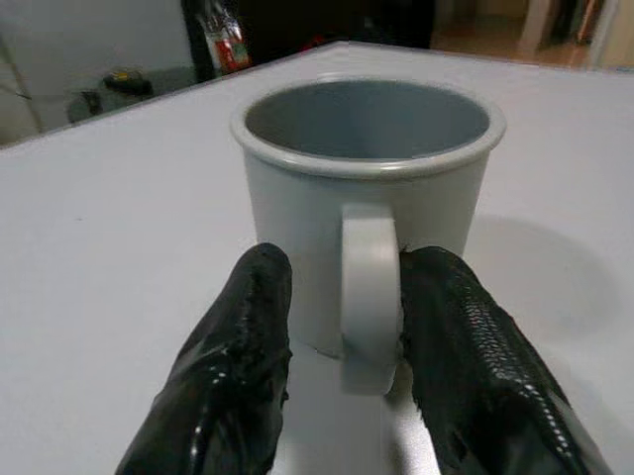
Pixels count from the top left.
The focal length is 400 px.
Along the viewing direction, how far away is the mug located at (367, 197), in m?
~0.10 m

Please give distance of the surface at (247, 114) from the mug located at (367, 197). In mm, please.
~59 mm

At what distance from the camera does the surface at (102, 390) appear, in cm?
~14 cm

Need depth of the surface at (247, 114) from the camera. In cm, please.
~13 cm

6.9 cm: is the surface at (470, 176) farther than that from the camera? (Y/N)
Y

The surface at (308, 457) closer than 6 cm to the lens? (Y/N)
N

